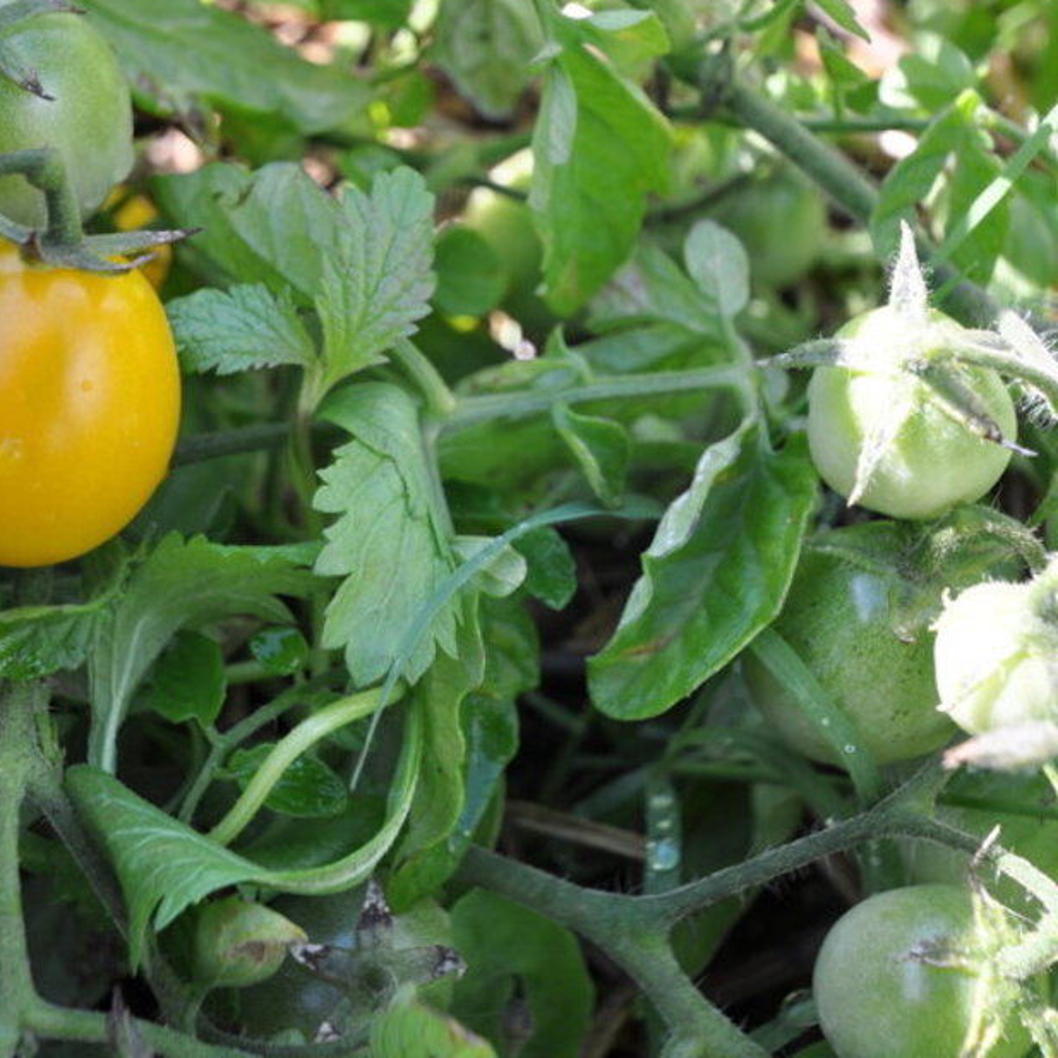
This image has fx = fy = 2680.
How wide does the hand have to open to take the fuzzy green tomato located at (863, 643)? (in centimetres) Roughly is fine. Probably around 3cm.
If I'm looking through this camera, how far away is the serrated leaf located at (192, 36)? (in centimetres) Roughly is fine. It's 36cm away.
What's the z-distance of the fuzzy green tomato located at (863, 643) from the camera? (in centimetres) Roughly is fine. Depth: 30cm.
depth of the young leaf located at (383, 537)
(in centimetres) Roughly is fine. It's roughly 30cm from the lens.
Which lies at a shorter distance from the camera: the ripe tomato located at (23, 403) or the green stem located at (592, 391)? the ripe tomato
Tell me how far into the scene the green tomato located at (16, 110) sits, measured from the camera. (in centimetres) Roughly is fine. It's about 30cm away.
